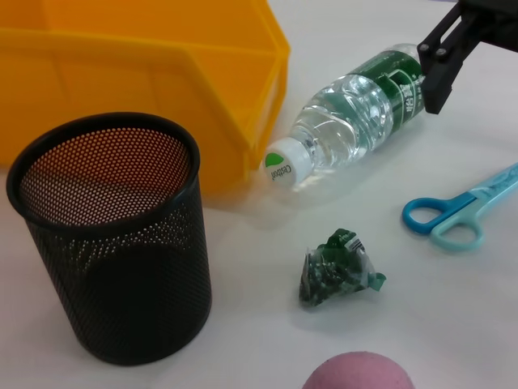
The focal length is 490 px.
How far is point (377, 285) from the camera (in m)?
0.28
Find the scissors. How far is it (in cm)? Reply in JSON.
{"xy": [463, 211], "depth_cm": 33.0}
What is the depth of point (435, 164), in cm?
38.3
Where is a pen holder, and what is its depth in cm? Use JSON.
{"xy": [103, 190], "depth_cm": 26.3}
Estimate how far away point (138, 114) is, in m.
0.25
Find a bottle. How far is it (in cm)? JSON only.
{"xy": [351, 117], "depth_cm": 34.7}
